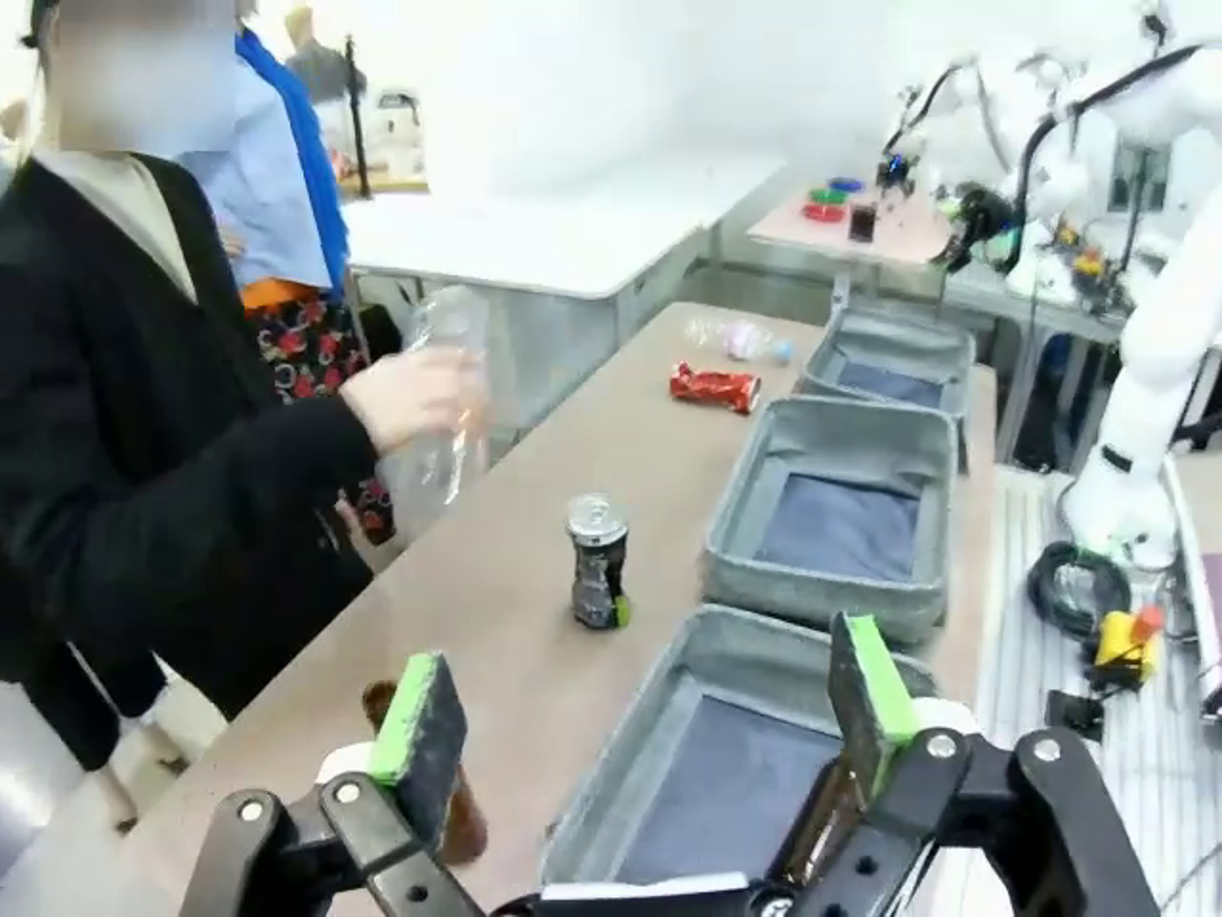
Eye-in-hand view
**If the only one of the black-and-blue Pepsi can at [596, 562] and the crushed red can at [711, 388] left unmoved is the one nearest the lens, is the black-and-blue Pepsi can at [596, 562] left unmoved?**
Yes

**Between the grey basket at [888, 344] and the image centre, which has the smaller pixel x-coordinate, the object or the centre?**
The centre

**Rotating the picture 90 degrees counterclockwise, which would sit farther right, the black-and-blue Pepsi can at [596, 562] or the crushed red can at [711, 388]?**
The black-and-blue Pepsi can

